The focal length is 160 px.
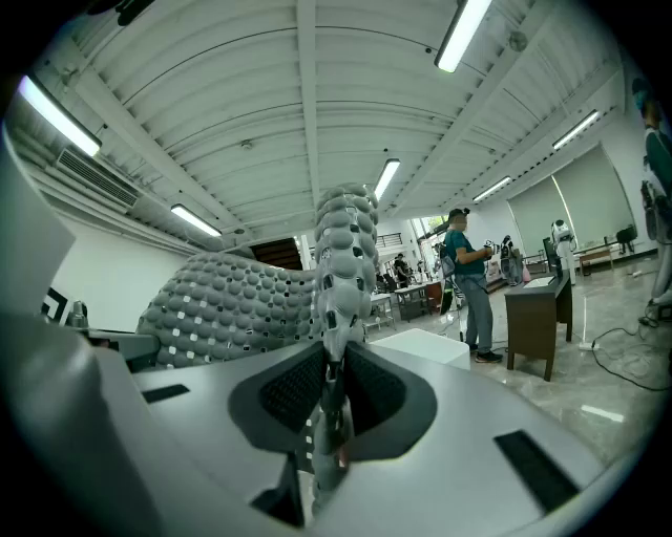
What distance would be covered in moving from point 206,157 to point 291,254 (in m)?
3.261

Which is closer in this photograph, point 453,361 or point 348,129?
point 453,361

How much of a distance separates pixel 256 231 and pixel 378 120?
3.234 m

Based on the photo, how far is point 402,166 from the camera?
7.173ft

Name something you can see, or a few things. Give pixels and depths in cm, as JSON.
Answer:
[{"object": "mat", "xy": [227, 298], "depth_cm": 22.8}]

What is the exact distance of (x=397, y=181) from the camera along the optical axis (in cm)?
262.2

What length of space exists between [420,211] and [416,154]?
88.39 inches

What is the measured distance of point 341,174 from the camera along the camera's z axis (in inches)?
87.91

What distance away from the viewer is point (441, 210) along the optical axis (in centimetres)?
389.2

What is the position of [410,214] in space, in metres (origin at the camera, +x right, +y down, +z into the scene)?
(1.982, -1.344, 3.858)

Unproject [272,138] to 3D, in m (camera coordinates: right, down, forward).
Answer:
(-0.679, -1.368, 1.376)

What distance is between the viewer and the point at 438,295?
10.567 feet

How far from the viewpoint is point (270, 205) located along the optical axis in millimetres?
2623

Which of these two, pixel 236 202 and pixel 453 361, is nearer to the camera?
pixel 453 361

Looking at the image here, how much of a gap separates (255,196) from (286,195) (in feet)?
1.638

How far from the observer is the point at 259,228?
11.070 ft

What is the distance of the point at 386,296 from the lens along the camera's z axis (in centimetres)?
317.1

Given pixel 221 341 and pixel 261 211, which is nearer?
pixel 221 341
